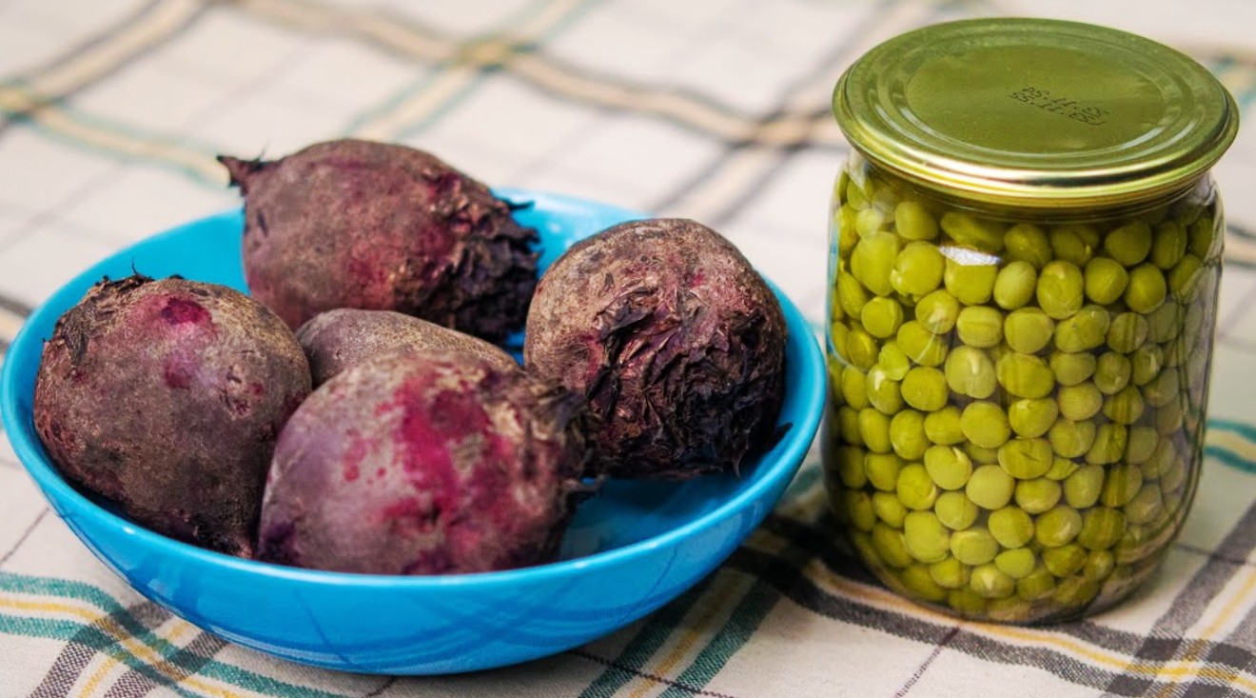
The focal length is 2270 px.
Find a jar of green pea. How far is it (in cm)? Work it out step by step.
Location: (1023, 310)
Edges: (997, 618), (1043, 24)
Size in pixels = √((1043 − 997)² + (618 − 24)²) = 596 px
True size ≈ 13.4 cm
Depth = focal length × true size ÷ size in pixels = 2270 × 13.4 ÷ 596 = 51.0 cm
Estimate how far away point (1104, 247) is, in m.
0.494
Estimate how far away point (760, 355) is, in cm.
51.6
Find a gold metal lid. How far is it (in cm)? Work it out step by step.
Location: (1036, 112)
Edges: (833, 101), (1236, 128)
Size in pixels = √((1236 − 833)² + (128 − 101)²) = 404 px
True size ≈ 9.0 cm
Depth = focal length × true size ÷ size in pixels = 2270 × 9.0 ÷ 404 = 50.6 cm
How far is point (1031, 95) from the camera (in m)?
0.515
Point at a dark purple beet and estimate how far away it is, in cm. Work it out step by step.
Location: (423, 470)
Edges: (265, 496), (584, 446)
Size in pixels = √((584 − 265)² + (496 − 446)²) = 323 px
True size ≈ 6.7 cm
Depth = focal length × true size ÷ size in pixels = 2270 × 6.7 ÷ 323 = 47.1 cm
